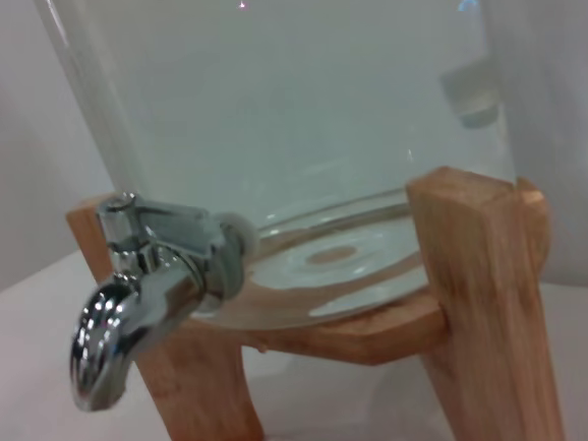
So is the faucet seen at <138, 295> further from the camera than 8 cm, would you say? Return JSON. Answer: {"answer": true}
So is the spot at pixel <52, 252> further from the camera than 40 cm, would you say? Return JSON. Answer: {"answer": true}
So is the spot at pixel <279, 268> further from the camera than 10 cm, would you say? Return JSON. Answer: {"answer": true}
